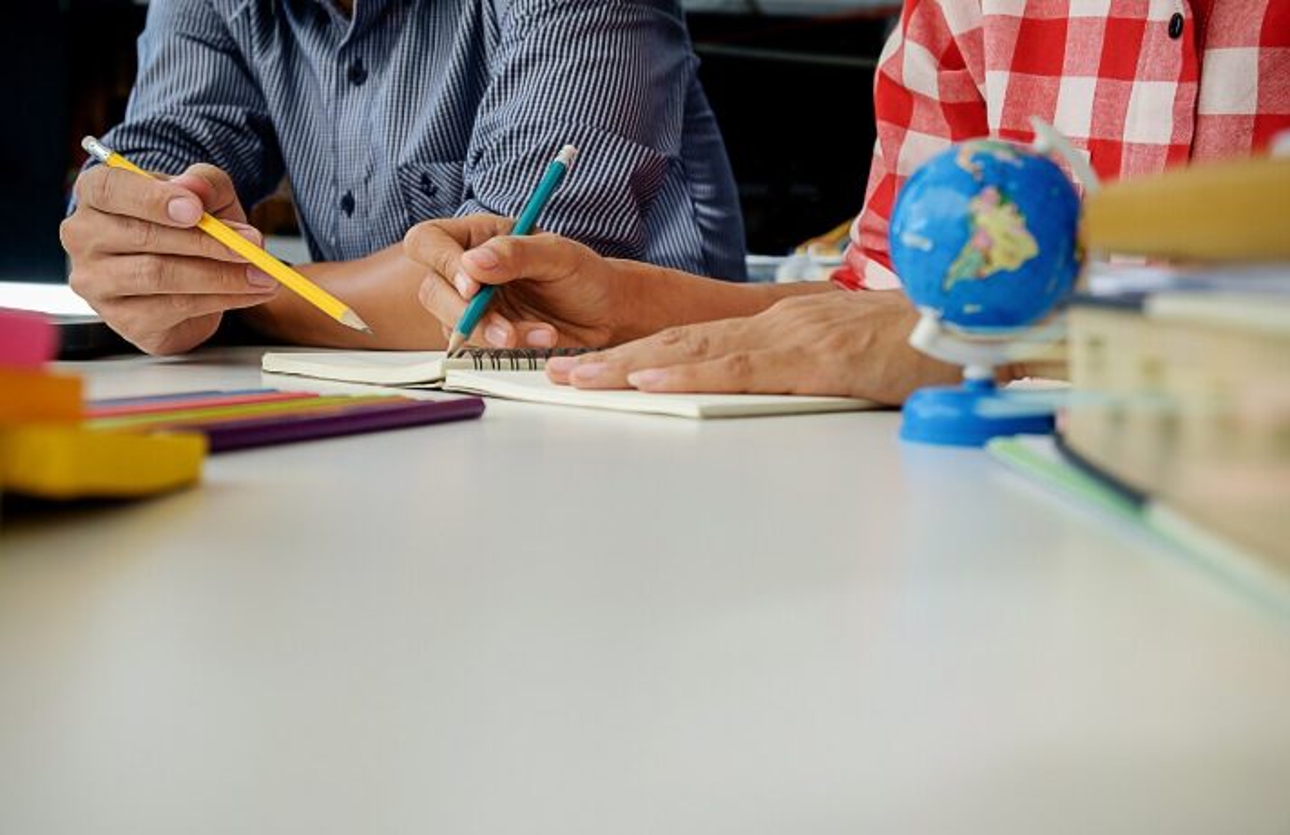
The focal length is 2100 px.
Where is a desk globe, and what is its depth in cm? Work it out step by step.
Pixel: (981, 278)
Endpoints: (959, 444), (999, 143)
Size in pixels = √((999 - 959)² + (444 - 143)²) = 304 px
True size ≈ 13.5 cm
Depth = focal length × true size / size in pixels = 2100 × 13.5 / 304 = 93.3 cm
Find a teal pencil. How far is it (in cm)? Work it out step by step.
Pixel: (517, 230)
Endpoints: (450, 355), (571, 145)
Size in pixels = √((571 - 450)² + (355 - 145)²) = 242 px
True size ≈ 15.2 cm
Depth = focal length × true size / size in pixels = 2100 × 15.2 / 242 = 131.9 cm
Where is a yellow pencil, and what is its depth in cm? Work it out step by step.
Pixel: (245, 249)
Endpoints: (86, 140), (368, 332)
Size in pixels = √((368 - 86)² + (332 - 140)²) = 341 px
True size ≈ 20.4 cm
Depth = focal length × true size / size in pixels = 2100 × 20.4 / 341 = 125.6 cm
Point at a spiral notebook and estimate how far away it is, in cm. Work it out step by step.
Pixel: (528, 383)
Endpoints: (267, 355), (876, 404)
Size in pixels = √((876 - 267)² + (404 - 355)²) = 611 px
True size ≈ 33.3 cm
Depth = focal length × true size / size in pixels = 2100 × 33.3 / 611 = 114.5 cm
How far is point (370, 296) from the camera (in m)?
1.454
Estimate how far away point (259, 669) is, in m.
0.661
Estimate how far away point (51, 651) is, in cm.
66.5
